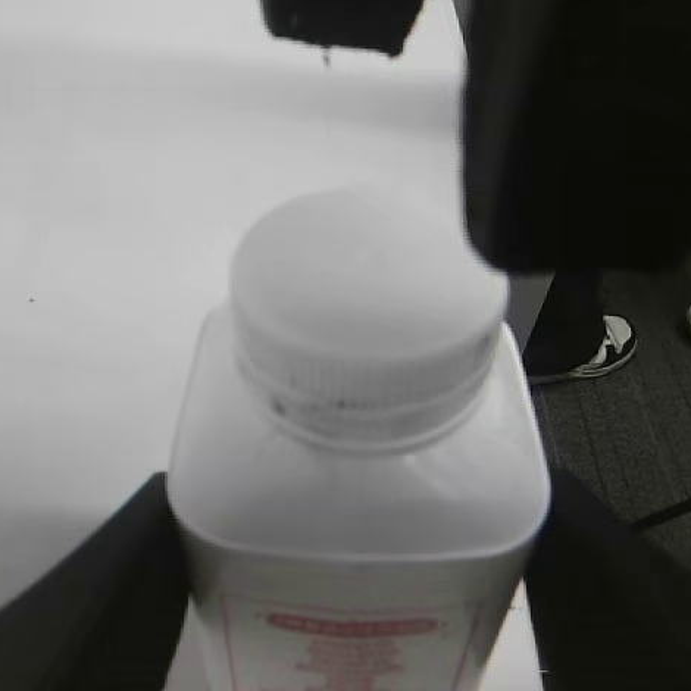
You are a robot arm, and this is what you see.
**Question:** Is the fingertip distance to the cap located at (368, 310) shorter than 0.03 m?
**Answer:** No

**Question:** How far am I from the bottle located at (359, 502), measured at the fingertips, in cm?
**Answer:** 2.4 cm

